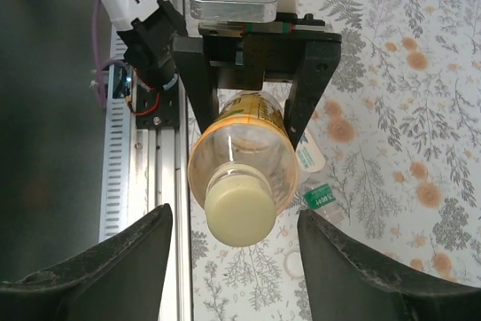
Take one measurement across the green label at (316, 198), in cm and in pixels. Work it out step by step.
True size ≈ 3.8 cm
Opposite edges: (307, 203), (331, 191)
Size in the image = √((331 - 307)² + (203 - 191)²) = 27 px
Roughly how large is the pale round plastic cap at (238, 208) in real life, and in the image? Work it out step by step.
True size ≈ 3.1 cm
Opposite edges: (223, 178), (255, 242)
Size in the image = √((255 - 223)² + (242 - 178)²) = 72 px
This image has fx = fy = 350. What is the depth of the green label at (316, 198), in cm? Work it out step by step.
Depth = focal length × true size / size in the image = 350 × 3.8 / 27 = 49.3 cm
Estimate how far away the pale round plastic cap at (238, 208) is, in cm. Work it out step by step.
Depth = focal length × true size / size in the image = 350 × 3.1 / 72 = 15.1 cm
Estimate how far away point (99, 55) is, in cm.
61.5
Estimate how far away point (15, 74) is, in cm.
59.2
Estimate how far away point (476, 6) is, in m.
0.71
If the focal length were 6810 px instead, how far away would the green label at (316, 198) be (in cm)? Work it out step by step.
Depth = focal length × true size / size in the image = 6810 × 3.8 / 27 = 958.4 cm
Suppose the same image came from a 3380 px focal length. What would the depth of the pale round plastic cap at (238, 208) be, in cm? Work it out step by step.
Depth = focal length × true size / size in the image = 3380 × 3.1 / 72 = 145.5 cm
